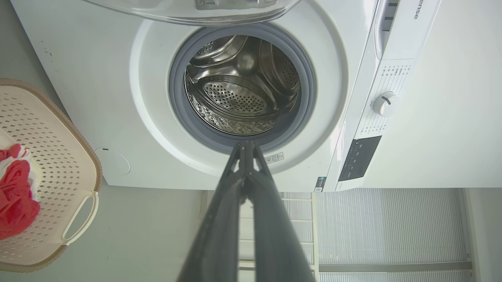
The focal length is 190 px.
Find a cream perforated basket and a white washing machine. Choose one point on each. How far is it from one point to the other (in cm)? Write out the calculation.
Cream perforated basket: at (37, 125), depth ≈ 36.5 cm
White washing machine: at (197, 104), depth ≈ 51.9 cm
Offset across the image ≈ 29.2 cm
Depth offset = 51.9 − 36.5 = 15.4 cm
Straight-line distance = √(offset across the image² + depth offset²) = √(29.2² + 15.4²) = 33.0 cm
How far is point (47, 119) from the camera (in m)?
0.356
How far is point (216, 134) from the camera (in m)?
0.555
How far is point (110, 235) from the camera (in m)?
0.676
